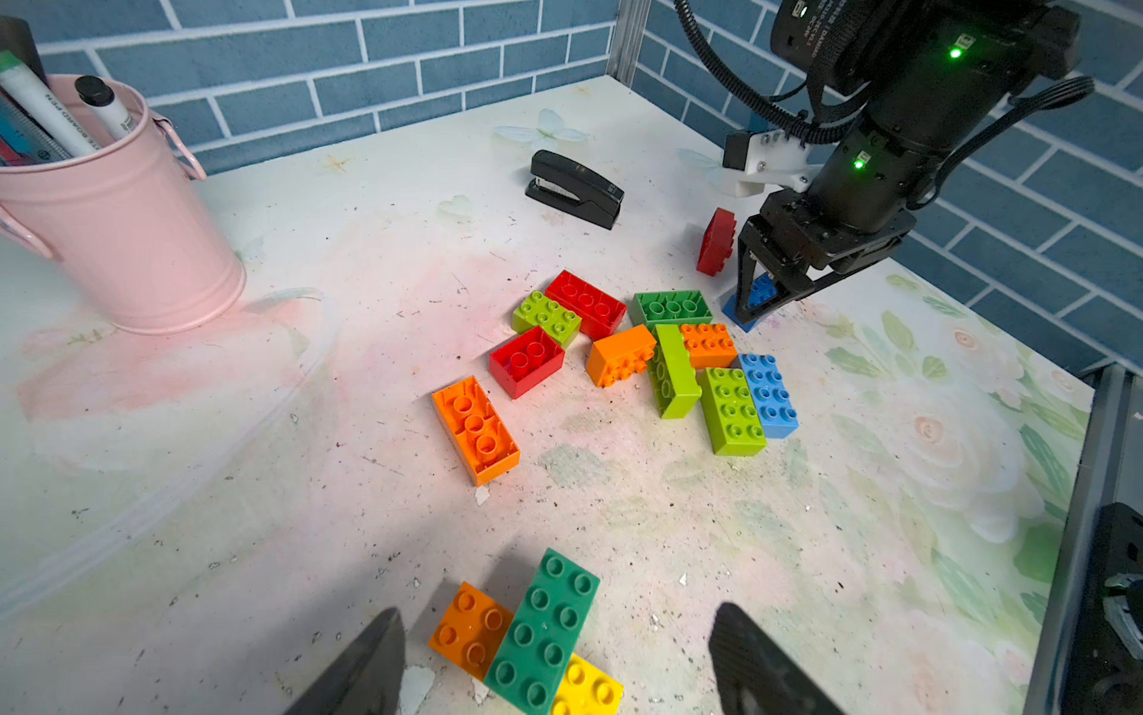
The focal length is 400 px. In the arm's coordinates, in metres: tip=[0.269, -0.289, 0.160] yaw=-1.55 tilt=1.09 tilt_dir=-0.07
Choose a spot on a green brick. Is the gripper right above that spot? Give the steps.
Green brick: at (544, 631)
Going straight down, the gripper lands at: (519, 647)
Error right in the picture: about 0.012 m
Error up in the picture: about 0.006 m
Picture right, in the arm's axes = (cos(yaw), sin(yaw)) = (cos(-1.55), sin(-1.55)) = (0.021, -1.000)
Picture up, in the arm's axes = (-sin(yaw), cos(yaw)) = (1.000, 0.021)
Move = error right * picture right + error up * picture up = 0.012 * (0.021, -1.000) + 0.006 * (1.000, 0.021) = (0.006, -0.012) m
New position = tip + move = (0.269, -0.289) + (0.006, -0.012) = (0.275, -0.301) m
Distance to move = sqrt(0.006^2 + (-0.012)^2) = 0.013 m
Lined up (within 0.02 m)? 0.013 < 0.02, so yes
